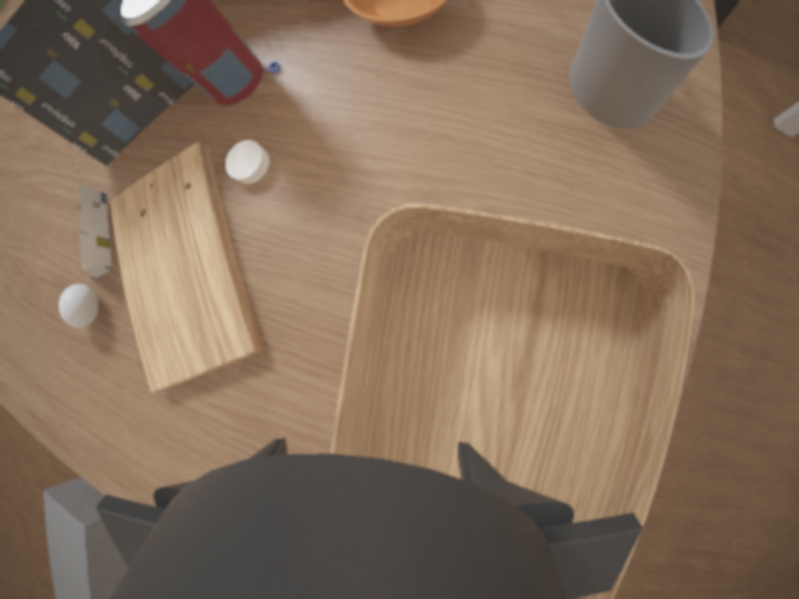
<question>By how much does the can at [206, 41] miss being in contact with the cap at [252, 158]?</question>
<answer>45 mm</answer>
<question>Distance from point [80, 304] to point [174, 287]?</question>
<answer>105 mm</answer>
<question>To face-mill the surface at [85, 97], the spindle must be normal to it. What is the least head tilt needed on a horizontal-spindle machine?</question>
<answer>14 degrees</answer>
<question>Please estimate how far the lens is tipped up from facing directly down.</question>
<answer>9 degrees</answer>
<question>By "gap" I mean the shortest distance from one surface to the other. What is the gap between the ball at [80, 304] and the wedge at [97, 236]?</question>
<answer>10 mm</answer>
